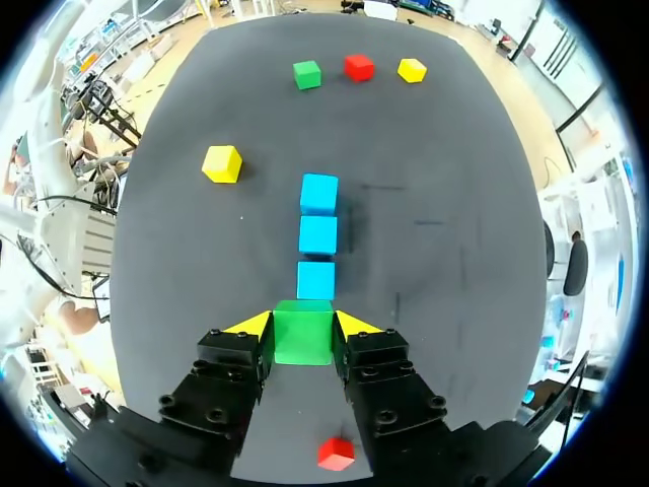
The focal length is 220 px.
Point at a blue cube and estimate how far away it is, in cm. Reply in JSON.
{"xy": [318, 188], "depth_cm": 18.3}
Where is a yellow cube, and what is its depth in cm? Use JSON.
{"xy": [221, 164], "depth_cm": 19.3}
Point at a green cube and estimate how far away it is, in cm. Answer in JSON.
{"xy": [307, 73], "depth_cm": 21.8}
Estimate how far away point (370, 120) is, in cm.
22.9
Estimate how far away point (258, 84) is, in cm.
25.2
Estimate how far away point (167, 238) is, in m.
0.215
